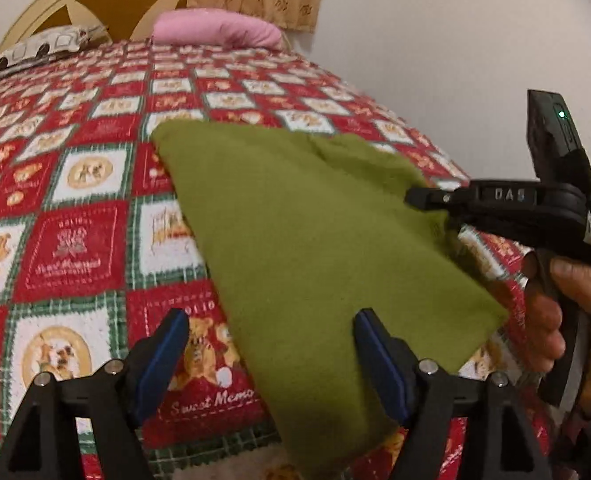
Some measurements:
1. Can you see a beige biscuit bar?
No.
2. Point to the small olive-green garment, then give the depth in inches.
[303, 244], 6 inches
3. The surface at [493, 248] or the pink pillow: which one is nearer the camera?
The surface at [493, 248].
